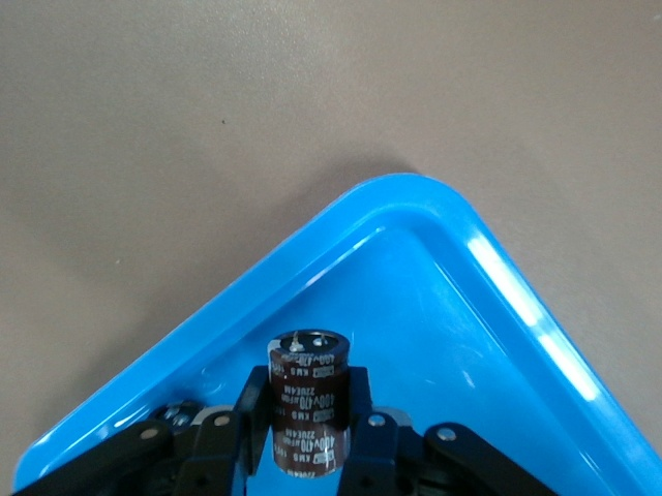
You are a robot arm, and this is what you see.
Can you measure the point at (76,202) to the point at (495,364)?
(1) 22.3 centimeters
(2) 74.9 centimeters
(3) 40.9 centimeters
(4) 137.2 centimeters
(1)
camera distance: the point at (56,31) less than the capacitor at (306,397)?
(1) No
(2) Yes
(1)
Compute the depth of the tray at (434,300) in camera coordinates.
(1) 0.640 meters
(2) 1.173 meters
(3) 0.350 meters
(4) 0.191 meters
(4)
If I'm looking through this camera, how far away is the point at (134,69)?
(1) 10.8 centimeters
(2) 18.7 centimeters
(2)
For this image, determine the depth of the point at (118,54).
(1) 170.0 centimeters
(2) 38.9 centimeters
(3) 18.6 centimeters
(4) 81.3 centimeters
(3)
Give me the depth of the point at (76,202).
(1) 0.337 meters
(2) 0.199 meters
(2)
